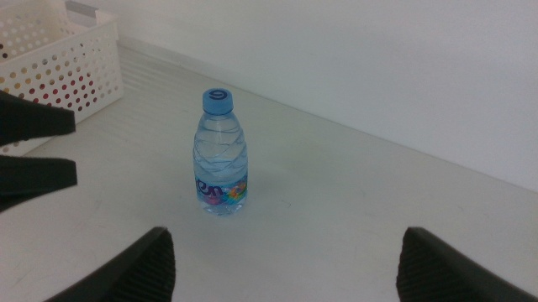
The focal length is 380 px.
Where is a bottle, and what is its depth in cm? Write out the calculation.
Position in the image: (221, 155)
Edge pixels: (192, 151), (247, 151)
Apparent size = 247 - 192 = 55 px
Real size ≈ 6.2 cm
Depth = focal length · real size / apparent size = 380 · 6.2 / 55 = 42.8 cm
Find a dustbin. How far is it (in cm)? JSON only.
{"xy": [60, 50], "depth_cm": 54.2}
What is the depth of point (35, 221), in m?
0.48
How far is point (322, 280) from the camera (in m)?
0.42
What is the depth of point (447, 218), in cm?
49.6
